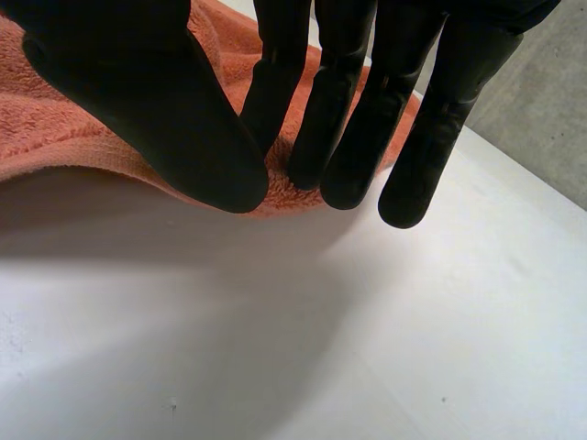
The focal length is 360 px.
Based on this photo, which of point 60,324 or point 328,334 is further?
point 328,334

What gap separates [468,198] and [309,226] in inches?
8.26

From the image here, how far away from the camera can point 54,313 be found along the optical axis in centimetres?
13.3

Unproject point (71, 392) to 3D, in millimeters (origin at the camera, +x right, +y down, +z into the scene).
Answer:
(-72, 58, 119)

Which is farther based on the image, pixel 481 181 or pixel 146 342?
pixel 481 181

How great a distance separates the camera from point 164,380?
0.428 ft

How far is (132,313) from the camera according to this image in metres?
0.142

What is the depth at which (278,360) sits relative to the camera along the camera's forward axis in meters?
0.151

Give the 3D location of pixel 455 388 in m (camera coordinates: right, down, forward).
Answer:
(0.079, 0.082, 0.172)

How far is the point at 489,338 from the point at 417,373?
2.53 inches

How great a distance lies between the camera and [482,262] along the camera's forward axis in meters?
0.264

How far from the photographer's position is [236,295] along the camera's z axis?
0.538ft

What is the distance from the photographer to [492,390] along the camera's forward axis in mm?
180

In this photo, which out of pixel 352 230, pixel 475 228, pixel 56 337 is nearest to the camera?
pixel 56 337

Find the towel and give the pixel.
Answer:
[55, 128]

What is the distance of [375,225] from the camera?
237 mm

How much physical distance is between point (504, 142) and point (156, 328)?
0.613 meters
